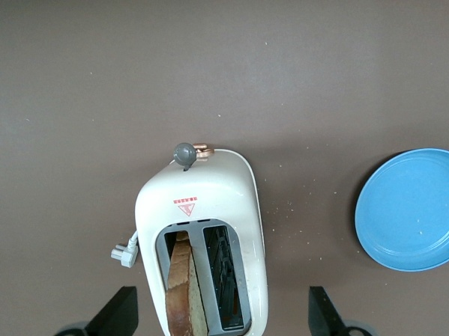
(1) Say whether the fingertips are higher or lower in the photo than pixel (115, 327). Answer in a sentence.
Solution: In the photo, the fingertips appear higher than pixel (115, 327).
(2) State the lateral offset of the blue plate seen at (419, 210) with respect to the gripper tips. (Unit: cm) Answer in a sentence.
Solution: That's 29.3cm right.
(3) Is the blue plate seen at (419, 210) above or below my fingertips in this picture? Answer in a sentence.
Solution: The blue plate seen at (419, 210) appears above the fingertips in the picture.
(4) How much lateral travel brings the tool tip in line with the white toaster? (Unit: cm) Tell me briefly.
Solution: About 2.9cm left.
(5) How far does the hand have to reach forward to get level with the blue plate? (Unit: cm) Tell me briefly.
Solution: Something like 29.8cm.
